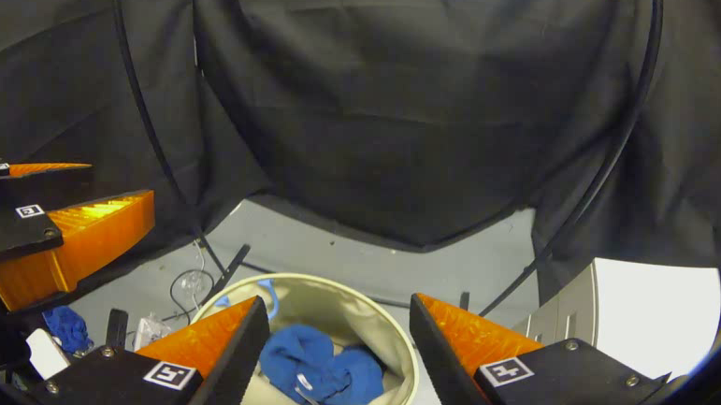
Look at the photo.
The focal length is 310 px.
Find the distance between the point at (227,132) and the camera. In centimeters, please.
The depth is 111.9 cm.

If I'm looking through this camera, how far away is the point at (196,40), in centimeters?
That's 83.6 cm.

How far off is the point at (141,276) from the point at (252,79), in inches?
I'd say 40.8 in.

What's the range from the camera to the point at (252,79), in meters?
Looks like 0.909 m.

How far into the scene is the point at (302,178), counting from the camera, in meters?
The point at (302,178) sits about 1.142 m away.

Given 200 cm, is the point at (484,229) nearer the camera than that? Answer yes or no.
Yes.

